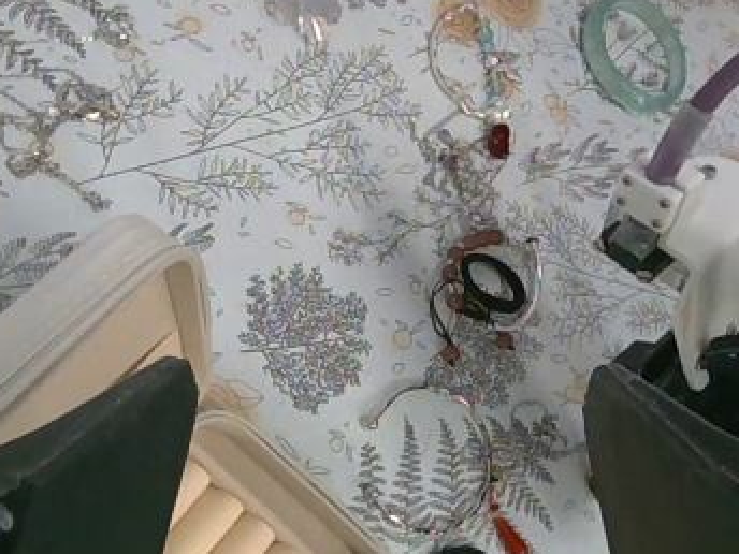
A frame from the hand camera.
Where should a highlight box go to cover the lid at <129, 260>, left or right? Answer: left
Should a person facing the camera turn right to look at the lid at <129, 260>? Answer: yes
